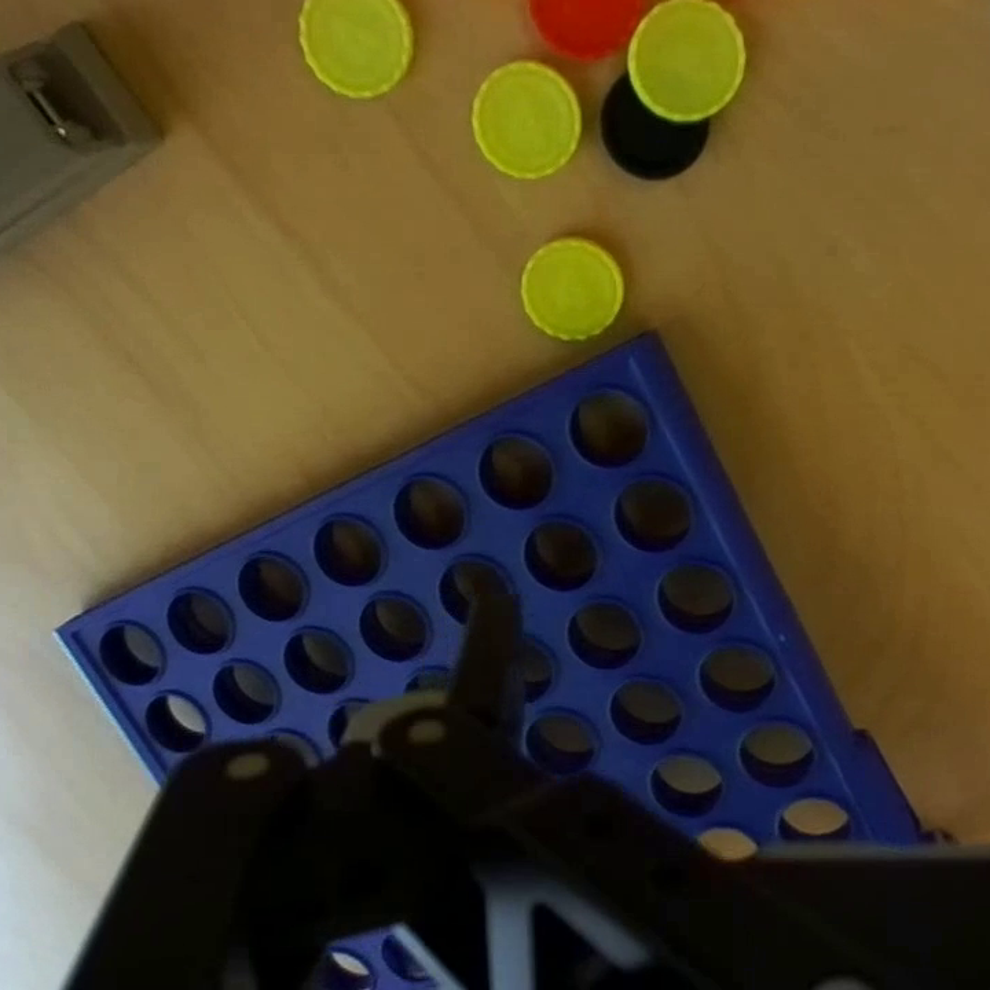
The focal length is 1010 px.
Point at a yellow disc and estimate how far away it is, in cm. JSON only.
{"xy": [571, 288], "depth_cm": 31.3}
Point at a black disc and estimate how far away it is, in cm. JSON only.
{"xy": [645, 140], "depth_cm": 29.1}
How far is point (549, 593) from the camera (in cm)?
34.2
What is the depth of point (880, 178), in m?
0.29
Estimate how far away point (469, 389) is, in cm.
33.7
